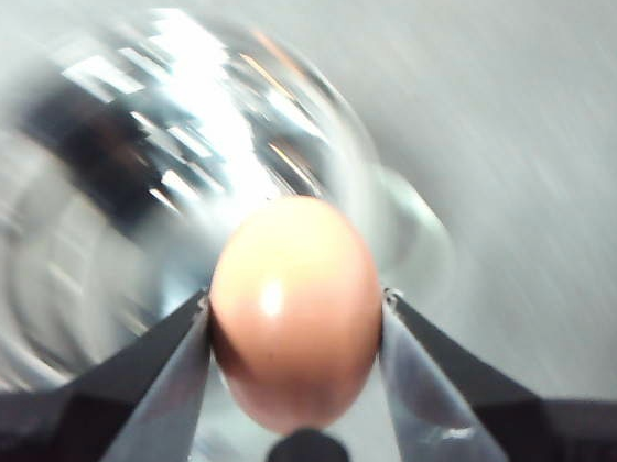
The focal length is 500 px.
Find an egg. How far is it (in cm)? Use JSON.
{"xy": [296, 290], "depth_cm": 10.6}
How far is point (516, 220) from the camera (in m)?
0.38
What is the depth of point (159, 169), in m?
0.34
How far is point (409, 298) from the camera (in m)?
0.36
